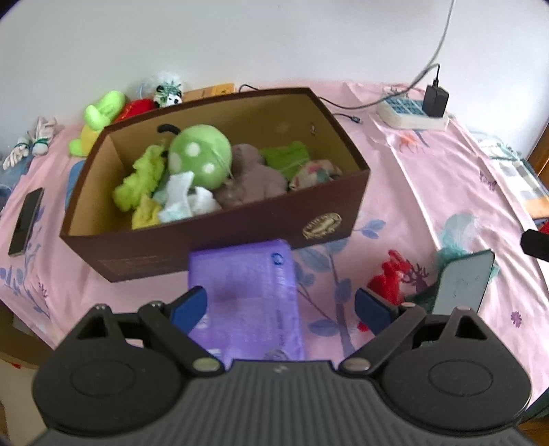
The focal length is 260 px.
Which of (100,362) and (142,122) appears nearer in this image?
(100,362)

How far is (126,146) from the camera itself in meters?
0.336

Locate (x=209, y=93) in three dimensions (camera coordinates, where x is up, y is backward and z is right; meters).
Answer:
(0.325, -0.541, -0.177)

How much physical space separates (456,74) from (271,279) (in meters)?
0.862

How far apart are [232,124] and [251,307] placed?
286 millimetres

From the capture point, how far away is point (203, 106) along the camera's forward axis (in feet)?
1.088

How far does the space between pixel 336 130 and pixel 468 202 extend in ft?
0.910

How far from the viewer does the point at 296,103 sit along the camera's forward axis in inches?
14.23

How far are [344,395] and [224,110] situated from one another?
1.243 ft

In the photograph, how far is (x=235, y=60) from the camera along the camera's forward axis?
517mm

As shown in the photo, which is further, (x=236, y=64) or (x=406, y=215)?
(x=236, y=64)

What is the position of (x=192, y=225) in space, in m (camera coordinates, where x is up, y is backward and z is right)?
(0.002, -0.206, -0.075)

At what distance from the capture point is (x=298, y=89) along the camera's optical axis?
0.345 meters

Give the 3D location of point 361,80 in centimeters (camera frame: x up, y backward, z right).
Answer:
(40.9, -60.0, 21.8)

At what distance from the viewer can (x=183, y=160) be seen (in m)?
0.251

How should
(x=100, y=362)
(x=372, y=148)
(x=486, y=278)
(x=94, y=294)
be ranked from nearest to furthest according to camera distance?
(x=100, y=362) → (x=486, y=278) → (x=94, y=294) → (x=372, y=148)

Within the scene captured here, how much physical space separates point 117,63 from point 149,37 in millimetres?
108

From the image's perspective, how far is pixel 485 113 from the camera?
689 millimetres

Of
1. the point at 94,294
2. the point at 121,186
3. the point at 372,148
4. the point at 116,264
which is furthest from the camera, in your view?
the point at 372,148

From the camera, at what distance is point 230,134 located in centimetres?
38.2

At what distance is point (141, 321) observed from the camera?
80 millimetres

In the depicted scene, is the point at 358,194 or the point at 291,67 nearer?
the point at 358,194

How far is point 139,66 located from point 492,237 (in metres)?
0.827
